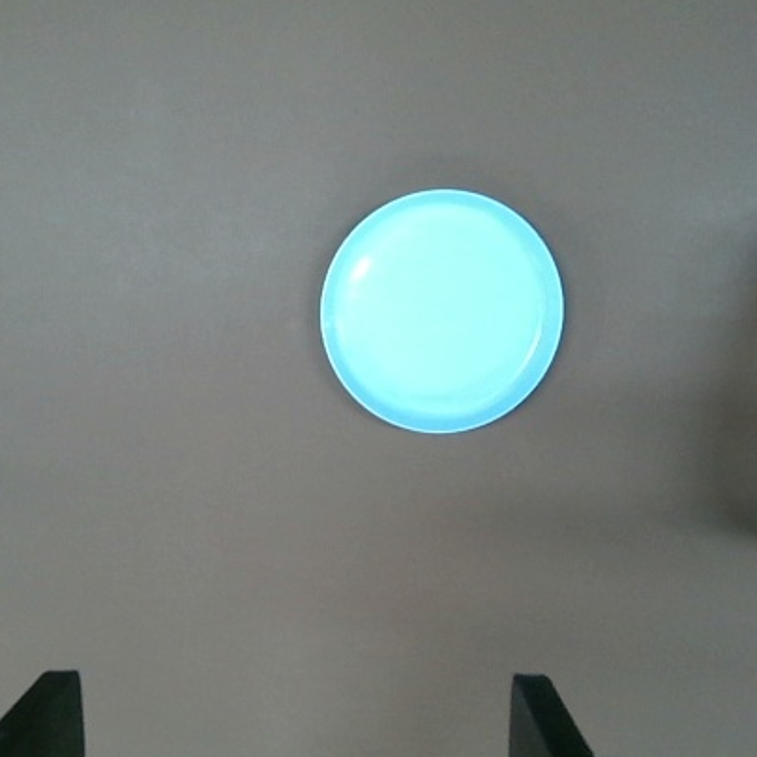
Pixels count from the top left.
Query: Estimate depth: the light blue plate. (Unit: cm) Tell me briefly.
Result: 57.2 centimeters or so.
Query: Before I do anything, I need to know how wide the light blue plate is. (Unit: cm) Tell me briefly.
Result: The light blue plate: about 18.6 centimeters.
